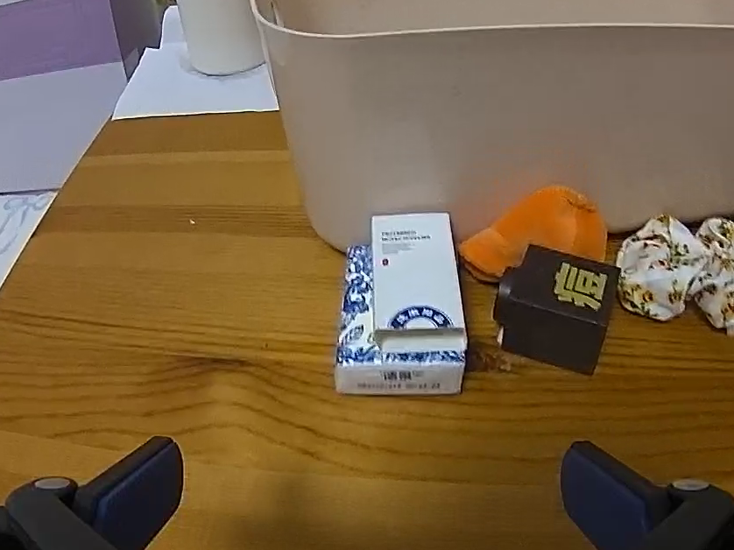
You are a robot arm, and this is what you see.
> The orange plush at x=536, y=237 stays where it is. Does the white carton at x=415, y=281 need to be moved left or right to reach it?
Right
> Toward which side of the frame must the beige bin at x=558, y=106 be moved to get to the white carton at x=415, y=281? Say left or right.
Left
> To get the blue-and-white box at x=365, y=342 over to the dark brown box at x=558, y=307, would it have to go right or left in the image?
Right
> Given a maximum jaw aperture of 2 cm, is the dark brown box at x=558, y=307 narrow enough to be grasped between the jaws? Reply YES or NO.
NO
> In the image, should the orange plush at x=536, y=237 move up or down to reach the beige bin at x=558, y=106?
Up
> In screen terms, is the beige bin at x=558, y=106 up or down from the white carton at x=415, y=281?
Up
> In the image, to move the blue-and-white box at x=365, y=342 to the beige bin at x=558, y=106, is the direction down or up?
Up
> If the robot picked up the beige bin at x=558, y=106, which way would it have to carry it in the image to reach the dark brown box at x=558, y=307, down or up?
Down
